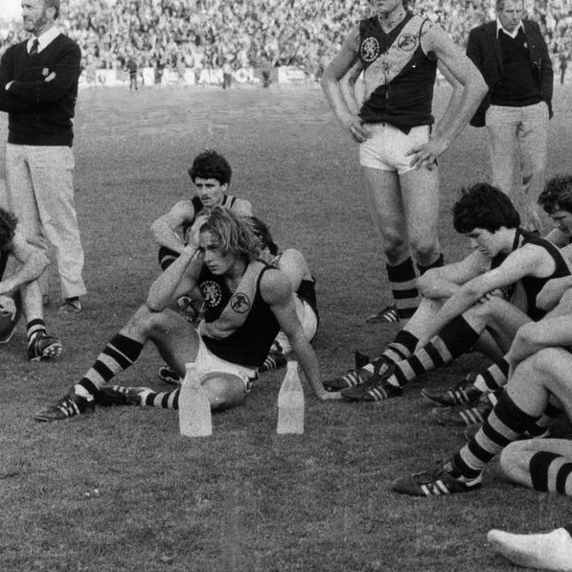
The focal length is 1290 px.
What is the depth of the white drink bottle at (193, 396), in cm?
641.4
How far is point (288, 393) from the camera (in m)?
6.383
